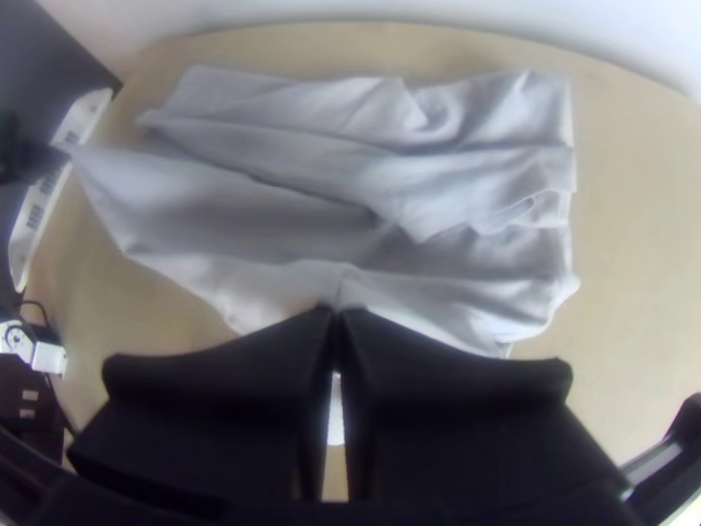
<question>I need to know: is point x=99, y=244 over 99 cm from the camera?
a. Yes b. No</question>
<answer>b</answer>
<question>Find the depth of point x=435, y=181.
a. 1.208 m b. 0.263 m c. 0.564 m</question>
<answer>b</answer>
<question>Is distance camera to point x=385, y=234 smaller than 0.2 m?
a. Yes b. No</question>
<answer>b</answer>
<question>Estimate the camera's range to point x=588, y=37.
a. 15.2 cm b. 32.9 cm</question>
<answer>b</answer>
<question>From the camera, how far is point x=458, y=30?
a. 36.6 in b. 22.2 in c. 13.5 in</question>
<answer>c</answer>
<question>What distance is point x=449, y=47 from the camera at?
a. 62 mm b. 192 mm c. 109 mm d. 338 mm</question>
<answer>d</answer>
